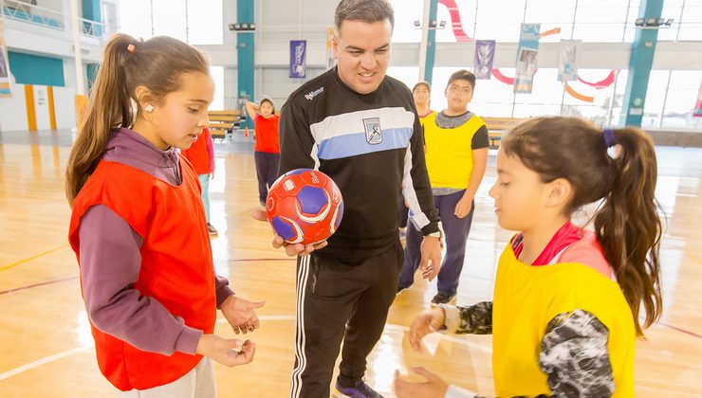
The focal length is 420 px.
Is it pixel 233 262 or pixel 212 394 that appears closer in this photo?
pixel 212 394

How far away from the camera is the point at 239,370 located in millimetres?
2434

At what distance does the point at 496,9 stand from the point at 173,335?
18.4m

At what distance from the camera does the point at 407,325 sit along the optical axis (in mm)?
3002

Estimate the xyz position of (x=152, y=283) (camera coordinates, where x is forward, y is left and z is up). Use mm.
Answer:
(1116, 533, -228)

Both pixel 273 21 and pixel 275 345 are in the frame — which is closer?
pixel 275 345

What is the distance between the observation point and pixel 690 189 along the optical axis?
845 centimetres

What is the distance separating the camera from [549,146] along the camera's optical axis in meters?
0.95

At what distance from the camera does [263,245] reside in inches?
183

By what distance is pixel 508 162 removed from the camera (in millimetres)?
1012

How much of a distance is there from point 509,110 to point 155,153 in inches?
723

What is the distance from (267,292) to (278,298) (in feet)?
0.53

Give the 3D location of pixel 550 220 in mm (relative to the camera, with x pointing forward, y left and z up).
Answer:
(1020, -489, -52)

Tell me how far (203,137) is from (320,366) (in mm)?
3411

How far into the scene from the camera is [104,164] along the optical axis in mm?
1011

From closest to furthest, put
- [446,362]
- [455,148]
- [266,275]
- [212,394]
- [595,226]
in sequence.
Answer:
[595,226], [212,394], [446,362], [455,148], [266,275]

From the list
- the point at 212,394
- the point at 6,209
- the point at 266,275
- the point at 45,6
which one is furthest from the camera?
the point at 45,6

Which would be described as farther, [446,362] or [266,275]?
[266,275]

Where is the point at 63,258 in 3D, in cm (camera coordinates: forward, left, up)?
(408, 282, -58)

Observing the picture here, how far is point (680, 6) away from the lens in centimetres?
1573

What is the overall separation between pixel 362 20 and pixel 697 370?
2871mm

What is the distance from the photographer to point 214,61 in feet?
65.8

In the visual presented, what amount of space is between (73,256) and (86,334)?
1.73 m
